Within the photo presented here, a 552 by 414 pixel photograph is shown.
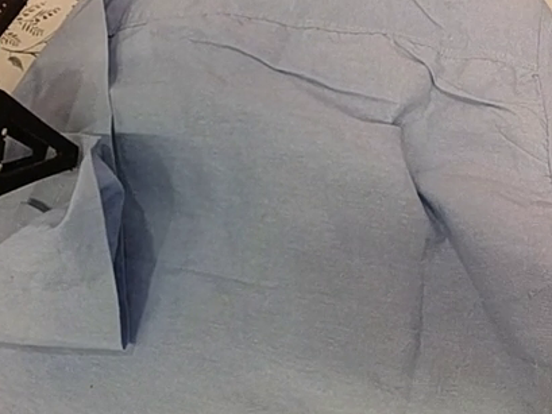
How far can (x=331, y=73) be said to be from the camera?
0.282 metres

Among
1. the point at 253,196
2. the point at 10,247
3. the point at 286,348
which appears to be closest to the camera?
the point at 286,348

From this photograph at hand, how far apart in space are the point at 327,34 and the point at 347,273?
162 millimetres

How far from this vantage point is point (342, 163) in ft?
0.827

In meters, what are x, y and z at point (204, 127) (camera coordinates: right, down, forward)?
(-0.044, -0.050, 0.280)

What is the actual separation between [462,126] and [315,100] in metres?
0.089

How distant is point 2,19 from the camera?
9.00 inches

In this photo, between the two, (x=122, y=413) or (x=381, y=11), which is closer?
(x=122, y=413)

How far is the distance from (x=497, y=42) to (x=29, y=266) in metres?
0.350

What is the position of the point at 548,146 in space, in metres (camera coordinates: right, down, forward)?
(0.156, -0.035, 0.231)

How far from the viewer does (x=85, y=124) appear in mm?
307

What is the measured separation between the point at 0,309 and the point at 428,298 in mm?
274

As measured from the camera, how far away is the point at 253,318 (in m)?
0.242

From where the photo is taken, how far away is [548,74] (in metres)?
0.249

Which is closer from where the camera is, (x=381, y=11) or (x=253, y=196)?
(x=253, y=196)

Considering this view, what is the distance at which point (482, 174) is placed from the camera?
0.237 metres

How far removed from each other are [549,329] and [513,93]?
0.148 metres

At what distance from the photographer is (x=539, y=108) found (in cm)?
24.4

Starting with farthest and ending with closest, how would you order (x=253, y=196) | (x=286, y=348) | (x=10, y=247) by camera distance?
(x=10, y=247) > (x=253, y=196) > (x=286, y=348)

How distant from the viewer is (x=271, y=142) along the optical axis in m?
0.265

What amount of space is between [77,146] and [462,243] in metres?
0.240

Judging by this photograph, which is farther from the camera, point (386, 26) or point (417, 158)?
point (386, 26)

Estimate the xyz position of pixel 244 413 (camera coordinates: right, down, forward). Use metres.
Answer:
(-0.014, 0.107, 0.222)
